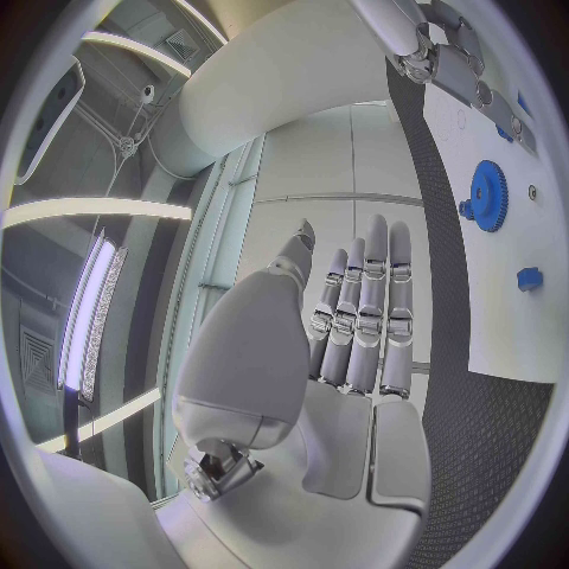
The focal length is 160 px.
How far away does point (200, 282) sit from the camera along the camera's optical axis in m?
1.569

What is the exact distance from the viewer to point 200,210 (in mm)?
1424

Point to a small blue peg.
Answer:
(530, 279)

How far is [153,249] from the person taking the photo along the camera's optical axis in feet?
4.720

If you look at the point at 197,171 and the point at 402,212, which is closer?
the point at 402,212

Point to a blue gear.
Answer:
[486,196]

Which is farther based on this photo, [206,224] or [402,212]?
[206,224]

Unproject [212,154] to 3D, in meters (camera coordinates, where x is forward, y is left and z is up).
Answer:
(1.319, 0.749, 1.054)

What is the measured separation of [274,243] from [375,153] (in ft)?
3.339

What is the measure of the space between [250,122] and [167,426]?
2683 millimetres

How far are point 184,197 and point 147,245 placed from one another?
2.012 ft

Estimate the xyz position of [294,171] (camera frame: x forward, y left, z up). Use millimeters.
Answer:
(1269, -63, 796)

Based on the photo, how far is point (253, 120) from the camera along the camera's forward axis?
1.090 metres

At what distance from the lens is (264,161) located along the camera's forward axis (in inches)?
56.48

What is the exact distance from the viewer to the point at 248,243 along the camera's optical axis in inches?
52.08

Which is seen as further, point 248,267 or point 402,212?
point 248,267

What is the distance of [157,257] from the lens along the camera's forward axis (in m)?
1.440

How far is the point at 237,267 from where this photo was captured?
1326 mm

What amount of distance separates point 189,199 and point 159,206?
18.91 inches
